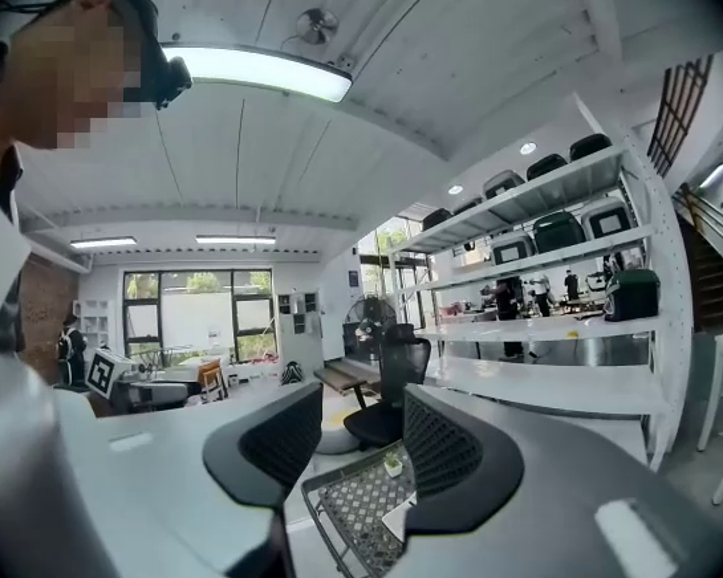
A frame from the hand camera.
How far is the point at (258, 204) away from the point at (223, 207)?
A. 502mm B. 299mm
A

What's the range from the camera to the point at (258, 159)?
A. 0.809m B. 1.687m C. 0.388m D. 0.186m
B

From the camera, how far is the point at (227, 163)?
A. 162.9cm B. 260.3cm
A

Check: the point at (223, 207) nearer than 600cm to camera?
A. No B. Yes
B

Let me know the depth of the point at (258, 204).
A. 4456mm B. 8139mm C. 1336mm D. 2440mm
D

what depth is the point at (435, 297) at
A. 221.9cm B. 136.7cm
A

